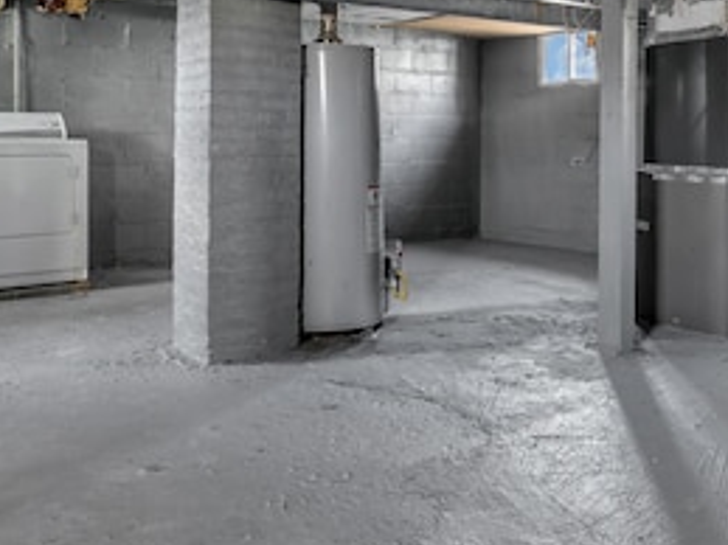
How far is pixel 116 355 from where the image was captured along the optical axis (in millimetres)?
4212

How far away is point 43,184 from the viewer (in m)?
5.49

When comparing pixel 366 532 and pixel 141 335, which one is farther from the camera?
pixel 141 335

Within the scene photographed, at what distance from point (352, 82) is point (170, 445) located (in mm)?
1956

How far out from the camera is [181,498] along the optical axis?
2645mm

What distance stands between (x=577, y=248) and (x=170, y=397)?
4.39 metres

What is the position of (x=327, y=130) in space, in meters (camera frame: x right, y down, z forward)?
(-0.16, -0.72, 4.15)

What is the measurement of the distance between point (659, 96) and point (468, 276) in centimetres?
226

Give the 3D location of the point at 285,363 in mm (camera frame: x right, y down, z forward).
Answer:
(-311, 392, 3962)

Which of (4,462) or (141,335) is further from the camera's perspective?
(141,335)

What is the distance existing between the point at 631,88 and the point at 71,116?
167 inches

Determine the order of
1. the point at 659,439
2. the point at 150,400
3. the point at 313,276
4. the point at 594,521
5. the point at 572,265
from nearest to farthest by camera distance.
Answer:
1. the point at 594,521
2. the point at 659,439
3. the point at 150,400
4. the point at 313,276
5. the point at 572,265

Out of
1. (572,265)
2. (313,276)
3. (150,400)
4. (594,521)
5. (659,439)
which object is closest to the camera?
(594,521)

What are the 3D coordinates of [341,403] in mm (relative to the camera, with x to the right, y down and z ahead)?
(-51, 496, 3394)

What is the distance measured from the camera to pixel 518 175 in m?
7.60

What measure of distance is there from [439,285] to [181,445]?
2.91 metres

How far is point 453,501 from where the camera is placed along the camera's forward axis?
2464 mm

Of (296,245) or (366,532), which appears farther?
(296,245)

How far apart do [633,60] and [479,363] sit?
1.63 meters

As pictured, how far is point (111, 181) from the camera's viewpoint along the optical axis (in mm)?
6522

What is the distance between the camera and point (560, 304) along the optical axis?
4.96 metres

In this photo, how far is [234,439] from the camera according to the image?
3081 millimetres

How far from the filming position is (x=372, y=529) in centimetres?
235
